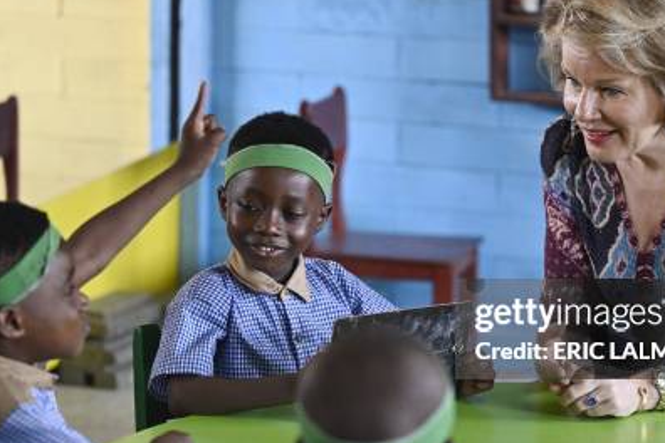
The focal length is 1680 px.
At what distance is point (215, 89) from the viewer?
567cm

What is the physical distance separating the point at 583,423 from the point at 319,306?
50 centimetres

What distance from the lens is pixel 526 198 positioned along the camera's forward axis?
17.8 feet

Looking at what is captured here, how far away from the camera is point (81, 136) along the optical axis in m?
5.60

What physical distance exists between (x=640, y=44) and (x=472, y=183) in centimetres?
286

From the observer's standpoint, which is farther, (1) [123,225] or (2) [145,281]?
(2) [145,281]

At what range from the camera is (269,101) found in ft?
18.4

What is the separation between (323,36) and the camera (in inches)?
217

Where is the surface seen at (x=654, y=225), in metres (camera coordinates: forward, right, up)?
(2.76, 0.53, -0.01)

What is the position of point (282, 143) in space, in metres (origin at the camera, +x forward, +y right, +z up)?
(2.66, -0.08, 0.12)

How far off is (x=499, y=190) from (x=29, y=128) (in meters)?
1.58

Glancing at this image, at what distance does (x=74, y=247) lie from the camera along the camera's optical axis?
2.42m

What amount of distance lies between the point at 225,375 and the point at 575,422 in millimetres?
559

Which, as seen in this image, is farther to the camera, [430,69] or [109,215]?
[430,69]

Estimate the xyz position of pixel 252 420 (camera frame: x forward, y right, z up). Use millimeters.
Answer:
(2470, -117, -292)

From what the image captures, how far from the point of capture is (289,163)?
2.64m

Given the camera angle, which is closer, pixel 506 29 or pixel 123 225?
pixel 123 225

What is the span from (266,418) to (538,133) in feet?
9.96

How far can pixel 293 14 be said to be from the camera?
18.1 feet

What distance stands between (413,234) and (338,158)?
1.49ft

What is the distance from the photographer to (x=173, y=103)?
5607mm
